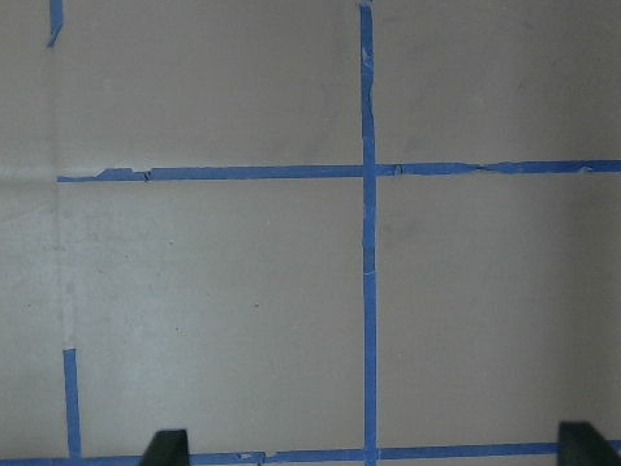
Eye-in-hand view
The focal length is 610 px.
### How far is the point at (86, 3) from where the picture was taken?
~18.8 in

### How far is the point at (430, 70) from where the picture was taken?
~19.1 in

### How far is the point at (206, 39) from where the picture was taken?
~18.9 in

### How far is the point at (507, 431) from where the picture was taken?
~20.4 in

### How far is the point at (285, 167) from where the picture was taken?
~19.3 in

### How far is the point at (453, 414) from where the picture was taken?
~20.3 in

